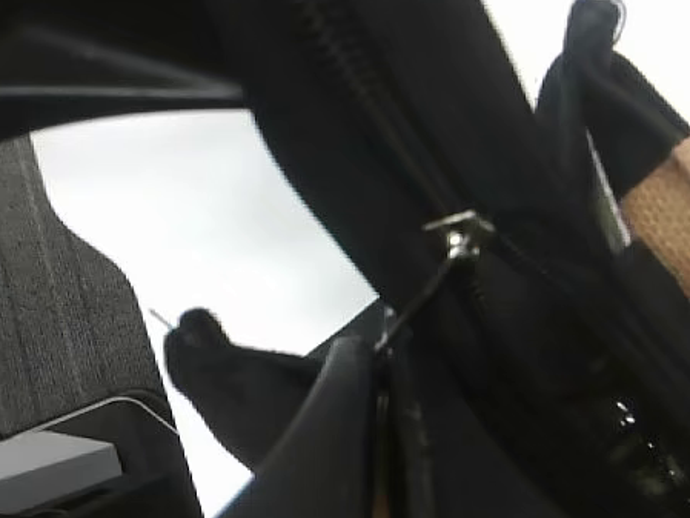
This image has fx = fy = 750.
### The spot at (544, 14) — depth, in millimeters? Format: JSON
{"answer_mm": 345}

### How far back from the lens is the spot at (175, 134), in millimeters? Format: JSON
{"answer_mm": 356}

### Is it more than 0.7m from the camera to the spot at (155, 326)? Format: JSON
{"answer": false}

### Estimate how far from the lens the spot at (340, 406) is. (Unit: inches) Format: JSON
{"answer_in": 3.8}

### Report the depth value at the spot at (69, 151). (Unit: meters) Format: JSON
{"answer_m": 0.361}

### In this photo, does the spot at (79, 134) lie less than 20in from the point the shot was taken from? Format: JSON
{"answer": true}

